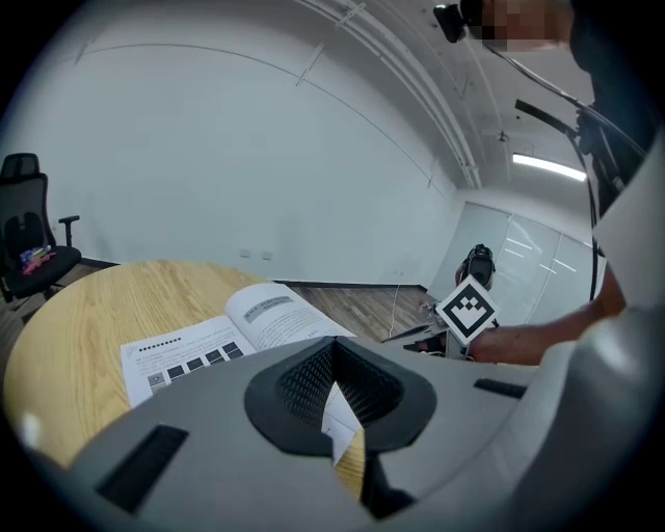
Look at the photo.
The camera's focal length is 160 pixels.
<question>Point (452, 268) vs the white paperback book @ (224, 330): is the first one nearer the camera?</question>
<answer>No</answer>
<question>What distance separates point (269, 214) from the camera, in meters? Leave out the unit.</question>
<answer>1.384</answer>
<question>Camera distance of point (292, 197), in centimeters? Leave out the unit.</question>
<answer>142.6</answer>
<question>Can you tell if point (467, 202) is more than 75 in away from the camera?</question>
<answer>Yes</answer>
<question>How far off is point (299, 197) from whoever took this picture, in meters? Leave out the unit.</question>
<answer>1.462</answer>
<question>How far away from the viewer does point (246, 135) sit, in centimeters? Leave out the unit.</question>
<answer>99.0</answer>
